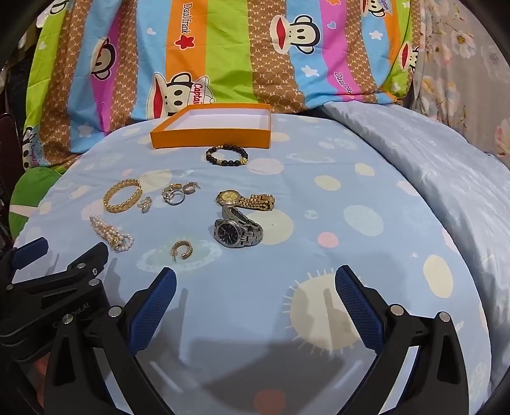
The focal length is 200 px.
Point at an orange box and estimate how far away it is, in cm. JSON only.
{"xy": [195, 133], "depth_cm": 28.7}
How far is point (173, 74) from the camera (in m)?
0.459
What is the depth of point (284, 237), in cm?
17.3
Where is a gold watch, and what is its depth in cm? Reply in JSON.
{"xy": [231, 198], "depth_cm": 20.3}
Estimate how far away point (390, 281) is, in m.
0.137
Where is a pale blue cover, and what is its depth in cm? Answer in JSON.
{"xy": [255, 332], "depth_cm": 11.5}
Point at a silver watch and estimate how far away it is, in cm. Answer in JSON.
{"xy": [234, 231], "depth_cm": 15.9}
